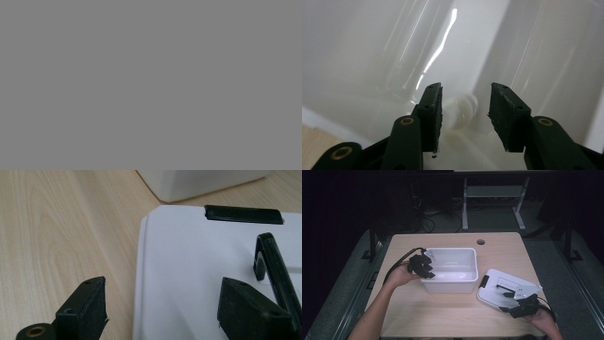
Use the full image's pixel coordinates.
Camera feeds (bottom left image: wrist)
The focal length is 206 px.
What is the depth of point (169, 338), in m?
0.12
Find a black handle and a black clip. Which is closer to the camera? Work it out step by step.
Black handle: pixel (277, 276), depth ≈ 10.3 cm
Black clip: pixel (243, 214), depth ≈ 17.7 cm
Comparison: 10.3 < 17.7
Answer: black handle
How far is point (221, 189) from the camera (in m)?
0.24
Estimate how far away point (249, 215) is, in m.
0.18
